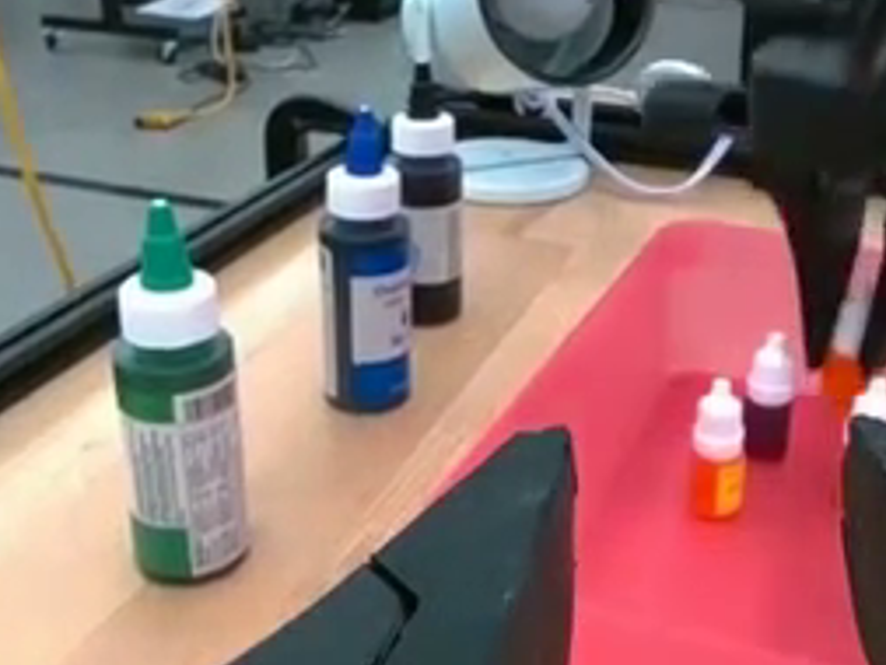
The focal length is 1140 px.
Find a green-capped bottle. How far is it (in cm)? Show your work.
Pixel: (176, 344)
Opposite edges: (121, 395), (236, 385)
Size in pixels = √((236 - 121)² + (395 - 385)²) = 115 px
Actual size ≈ 3.2 cm
Distance from the camera = focal length · actual size / size in pixels = 1140 · 3.2 / 115 = 31.7 cm
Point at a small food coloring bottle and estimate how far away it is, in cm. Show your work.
Pixel: (719, 467)
Opposite edges: (717, 379), (717, 519)
Size in pixels = 519 - 379 = 140 px
Actual size ≈ 4.8 cm
Distance from the camera = focal length · actual size / size in pixels = 1140 · 4.8 / 140 = 39.1 cm
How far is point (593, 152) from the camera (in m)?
0.716
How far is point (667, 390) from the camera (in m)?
0.474
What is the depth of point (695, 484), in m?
0.388
